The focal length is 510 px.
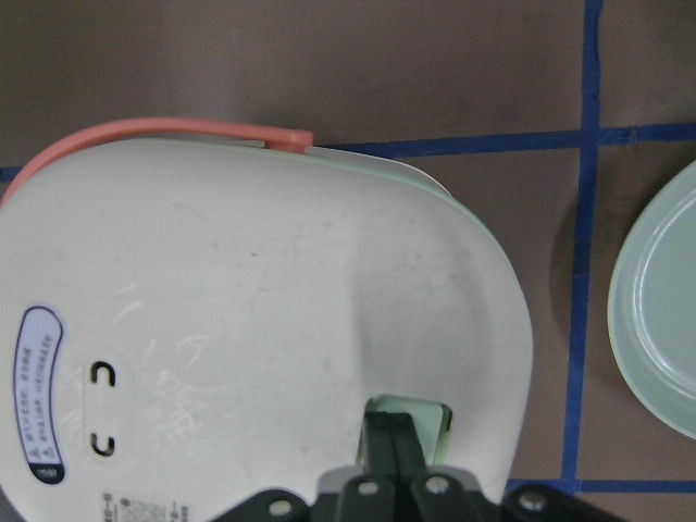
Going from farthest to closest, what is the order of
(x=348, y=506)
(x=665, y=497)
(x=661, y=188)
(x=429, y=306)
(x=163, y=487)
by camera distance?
(x=665, y=497) > (x=661, y=188) > (x=163, y=487) > (x=429, y=306) > (x=348, y=506)

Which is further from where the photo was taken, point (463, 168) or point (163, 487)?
point (463, 168)

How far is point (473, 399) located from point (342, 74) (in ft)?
0.72

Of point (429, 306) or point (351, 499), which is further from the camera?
point (429, 306)

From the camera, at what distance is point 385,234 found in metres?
0.14

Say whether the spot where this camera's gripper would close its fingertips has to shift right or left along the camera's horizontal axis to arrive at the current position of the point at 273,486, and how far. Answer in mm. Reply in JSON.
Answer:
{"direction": "left", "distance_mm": 36}

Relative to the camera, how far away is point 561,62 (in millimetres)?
289

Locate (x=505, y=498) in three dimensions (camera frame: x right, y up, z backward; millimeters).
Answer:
(33, -51, -109)

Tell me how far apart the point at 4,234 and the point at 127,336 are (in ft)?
0.16

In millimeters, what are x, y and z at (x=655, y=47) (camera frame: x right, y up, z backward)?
(171, 120, -281)

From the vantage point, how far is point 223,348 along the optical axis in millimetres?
149

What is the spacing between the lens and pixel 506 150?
30.4 centimetres

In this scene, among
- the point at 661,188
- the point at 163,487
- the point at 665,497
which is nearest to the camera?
the point at 163,487

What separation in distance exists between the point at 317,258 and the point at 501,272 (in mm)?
55

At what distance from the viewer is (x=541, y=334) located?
0.33 m

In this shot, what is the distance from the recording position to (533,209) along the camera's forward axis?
311mm

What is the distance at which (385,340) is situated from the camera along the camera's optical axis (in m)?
0.14

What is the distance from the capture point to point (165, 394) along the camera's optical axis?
0.15 m

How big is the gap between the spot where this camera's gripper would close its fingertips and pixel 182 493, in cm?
6.9

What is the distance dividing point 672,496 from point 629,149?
0.24 metres

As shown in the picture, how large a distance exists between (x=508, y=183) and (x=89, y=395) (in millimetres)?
250

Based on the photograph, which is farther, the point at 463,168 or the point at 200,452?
the point at 463,168

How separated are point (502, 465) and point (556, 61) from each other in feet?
0.76

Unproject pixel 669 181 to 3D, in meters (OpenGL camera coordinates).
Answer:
(0.189, 0.047, -0.298)

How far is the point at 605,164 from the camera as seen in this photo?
0.30 meters

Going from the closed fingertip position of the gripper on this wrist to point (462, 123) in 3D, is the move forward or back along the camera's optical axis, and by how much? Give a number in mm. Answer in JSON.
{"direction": "forward", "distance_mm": 143}

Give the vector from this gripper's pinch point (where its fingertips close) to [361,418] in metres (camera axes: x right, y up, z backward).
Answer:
(-0.008, 0.011, 0.009)
